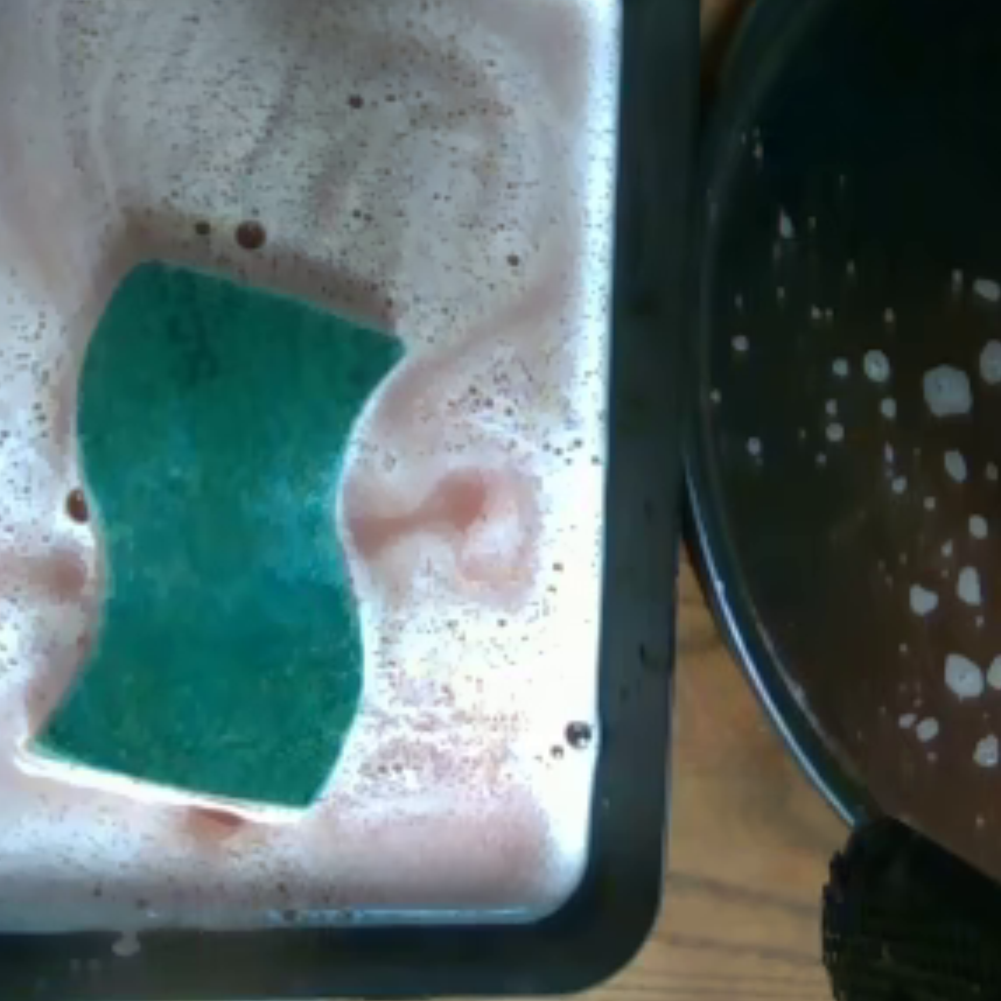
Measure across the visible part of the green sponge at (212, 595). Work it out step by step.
Physical size: about 12.0 cm
Endpoints: (190, 788), (249, 287)
Size in pixels = sqrt((249 - 190)^2 + (788 - 287)^2) = 504 px
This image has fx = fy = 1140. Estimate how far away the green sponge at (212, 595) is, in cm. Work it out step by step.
Distance = focal length * physical size / size in pixels = 1140 * 12.0 / 504 = 27.1 cm
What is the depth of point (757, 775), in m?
0.317
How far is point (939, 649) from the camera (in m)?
0.323
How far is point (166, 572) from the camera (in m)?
0.266
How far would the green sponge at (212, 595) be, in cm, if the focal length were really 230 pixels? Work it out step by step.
Distance = focal length * physical size / size in pixels = 230 * 12.0 / 504 = 5.5 cm
